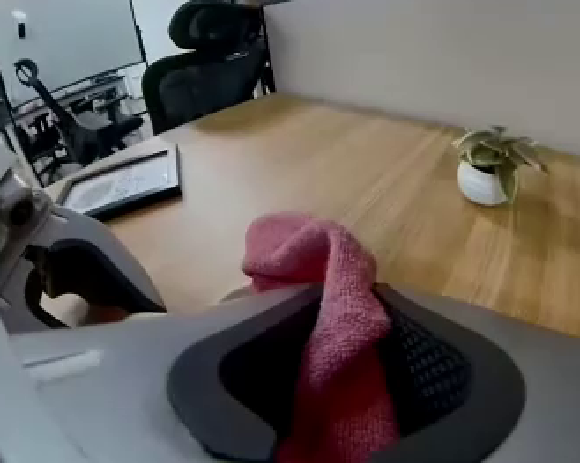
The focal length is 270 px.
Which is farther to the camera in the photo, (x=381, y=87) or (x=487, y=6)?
(x=381, y=87)

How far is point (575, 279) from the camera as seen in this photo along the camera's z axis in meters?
0.146

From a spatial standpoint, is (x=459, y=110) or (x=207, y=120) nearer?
(x=459, y=110)

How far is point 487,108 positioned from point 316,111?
339mm

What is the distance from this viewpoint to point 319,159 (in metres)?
0.362

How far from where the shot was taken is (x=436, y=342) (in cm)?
6.9

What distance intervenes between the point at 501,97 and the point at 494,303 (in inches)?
13.10

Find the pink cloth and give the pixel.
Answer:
(323, 368)

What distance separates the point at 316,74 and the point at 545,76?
478 millimetres

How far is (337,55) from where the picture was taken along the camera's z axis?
0.470 metres

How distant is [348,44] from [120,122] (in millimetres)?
1925

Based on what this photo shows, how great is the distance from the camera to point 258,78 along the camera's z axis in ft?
3.074

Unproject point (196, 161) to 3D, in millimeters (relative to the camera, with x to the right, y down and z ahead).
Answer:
(-154, -107, 422)

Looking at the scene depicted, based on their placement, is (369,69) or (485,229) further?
(369,69)

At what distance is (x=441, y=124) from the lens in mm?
386

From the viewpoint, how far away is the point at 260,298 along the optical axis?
0.304ft

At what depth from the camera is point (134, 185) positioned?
37.7 centimetres

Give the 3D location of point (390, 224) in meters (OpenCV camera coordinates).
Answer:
(0.095, -0.004, 0.244)
